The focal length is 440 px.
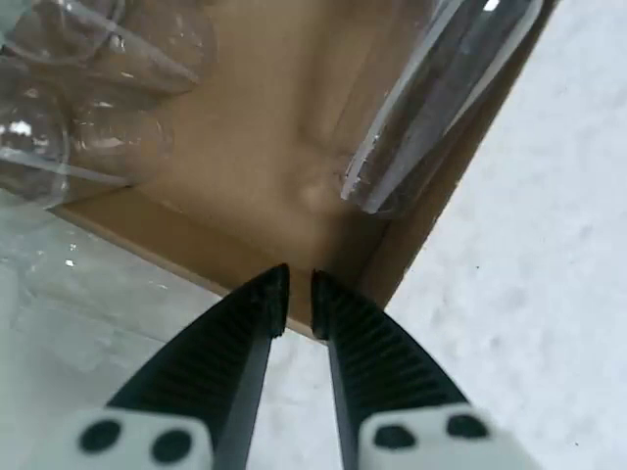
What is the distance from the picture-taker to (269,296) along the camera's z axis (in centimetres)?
12.7

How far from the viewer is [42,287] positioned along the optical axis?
0.720ft

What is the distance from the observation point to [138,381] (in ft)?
0.284

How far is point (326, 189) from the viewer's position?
0.692ft

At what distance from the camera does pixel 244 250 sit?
0.682ft

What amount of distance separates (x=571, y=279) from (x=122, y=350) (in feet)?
0.740

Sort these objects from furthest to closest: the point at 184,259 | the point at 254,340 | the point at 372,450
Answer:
the point at 184,259, the point at 254,340, the point at 372,450

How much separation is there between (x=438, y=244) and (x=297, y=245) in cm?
6.9

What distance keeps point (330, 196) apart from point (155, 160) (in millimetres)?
83

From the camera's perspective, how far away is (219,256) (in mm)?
189

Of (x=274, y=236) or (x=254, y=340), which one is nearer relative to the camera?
(x=254, y=340)

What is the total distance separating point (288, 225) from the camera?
21.4 cm

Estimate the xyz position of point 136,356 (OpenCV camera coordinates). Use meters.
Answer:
(-0.094, 0.062, 0.225)

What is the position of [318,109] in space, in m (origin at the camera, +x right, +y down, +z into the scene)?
(-0.002, -0.059, 0.205)

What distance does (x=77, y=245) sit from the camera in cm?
21.6

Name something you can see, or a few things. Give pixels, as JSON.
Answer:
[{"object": "clear bottle", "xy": [441, 98]}]

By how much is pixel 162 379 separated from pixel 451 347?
16.8 centimetres

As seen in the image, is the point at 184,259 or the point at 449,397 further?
the point at 184,259
